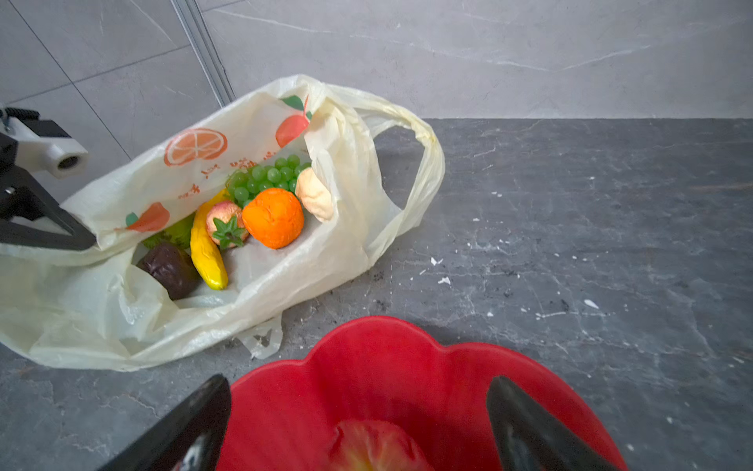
Project the centers of the strawberry @ x=226, y=224 and the red apple @ x=375, y=444 onto the image's horizontal axis. Which end of the resulting interval, left or right, comes from the red apple @ x=375, y=444? -> right
If this scene were split into depth-ordered layers for compositing, would the layer for the strawberry @ x=226, y=224 sit below the layer for the red apple @ x=375, y=444? -> yes
Someone meant to say 'the left one' of the red apple @ x=375, y=444 and the strawberry @ x=226, y=224, as the camera sees them, but said 'the right one' by mistake. Which did they intend, the red apple @ x=375, y=444 or the strawberry @ x=226, y=224? -> the strawberry
